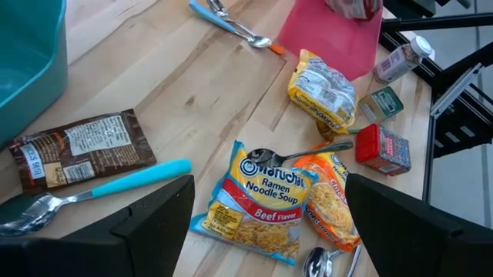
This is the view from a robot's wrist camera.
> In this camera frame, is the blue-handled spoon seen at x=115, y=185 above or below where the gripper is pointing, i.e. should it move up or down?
Down.
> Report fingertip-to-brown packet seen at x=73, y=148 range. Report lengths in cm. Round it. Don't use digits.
Twenty-four centimetres.
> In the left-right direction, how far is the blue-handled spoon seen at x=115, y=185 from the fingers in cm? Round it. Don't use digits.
Fifteen centimetres left.
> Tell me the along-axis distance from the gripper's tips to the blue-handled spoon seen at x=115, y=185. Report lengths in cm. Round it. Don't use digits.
Fourteen centimetres.
